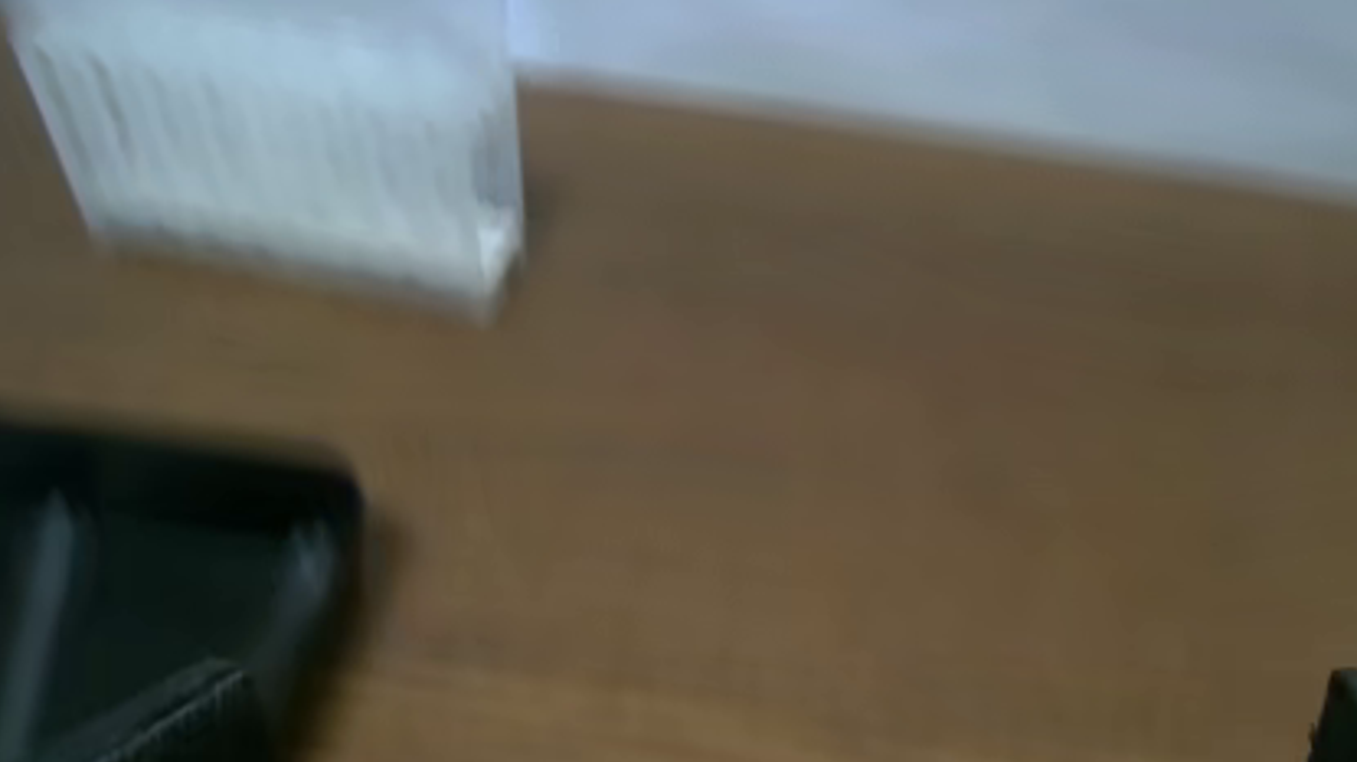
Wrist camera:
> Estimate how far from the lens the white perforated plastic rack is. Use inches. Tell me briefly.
Roughly 16.8 in.
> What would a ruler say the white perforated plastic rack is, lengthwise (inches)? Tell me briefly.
7.6 in end to end.
